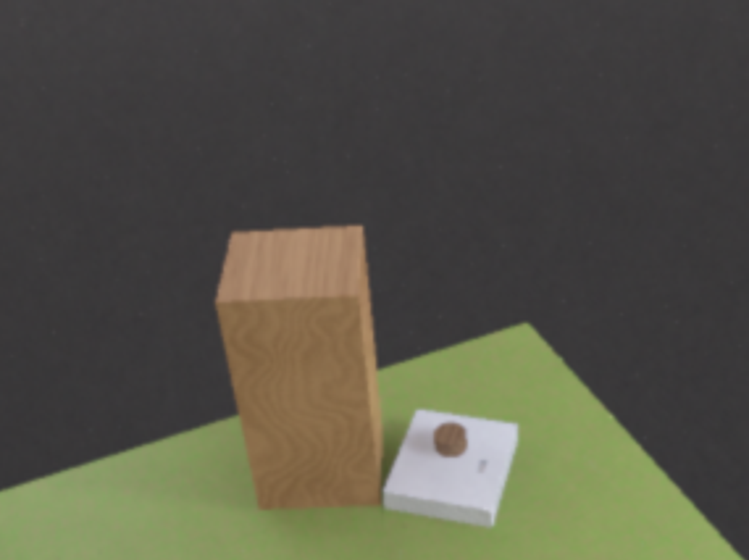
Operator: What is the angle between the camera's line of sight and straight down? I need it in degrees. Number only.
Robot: 55
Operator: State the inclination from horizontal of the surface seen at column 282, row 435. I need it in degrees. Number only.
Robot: 90
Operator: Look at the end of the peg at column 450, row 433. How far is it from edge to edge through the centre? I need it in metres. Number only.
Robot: 0.032
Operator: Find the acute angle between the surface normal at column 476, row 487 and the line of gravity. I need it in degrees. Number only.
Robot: 1
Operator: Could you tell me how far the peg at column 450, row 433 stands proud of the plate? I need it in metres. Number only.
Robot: 0.017
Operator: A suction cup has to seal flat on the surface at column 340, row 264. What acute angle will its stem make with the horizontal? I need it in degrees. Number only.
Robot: 90
